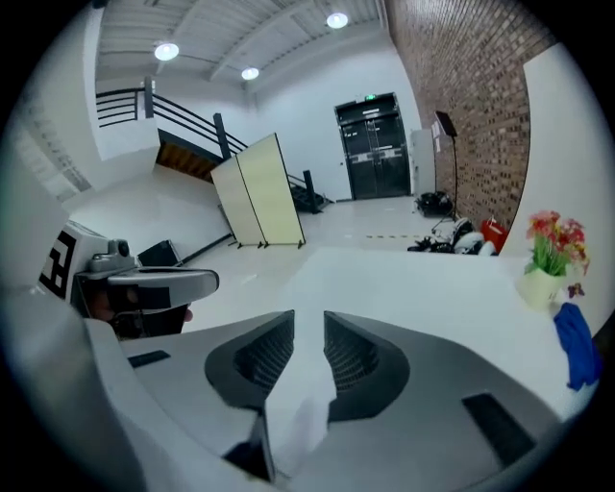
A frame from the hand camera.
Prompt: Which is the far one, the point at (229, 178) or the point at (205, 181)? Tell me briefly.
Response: I think the point at (205, 181).

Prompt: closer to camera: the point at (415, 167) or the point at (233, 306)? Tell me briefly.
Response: Should be the point at (233, 306).

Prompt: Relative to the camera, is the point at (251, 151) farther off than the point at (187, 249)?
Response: No.

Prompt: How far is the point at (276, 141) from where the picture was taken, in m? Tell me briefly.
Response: 1.80m or so.

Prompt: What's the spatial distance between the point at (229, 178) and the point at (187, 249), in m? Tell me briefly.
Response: About 2.32m apart.

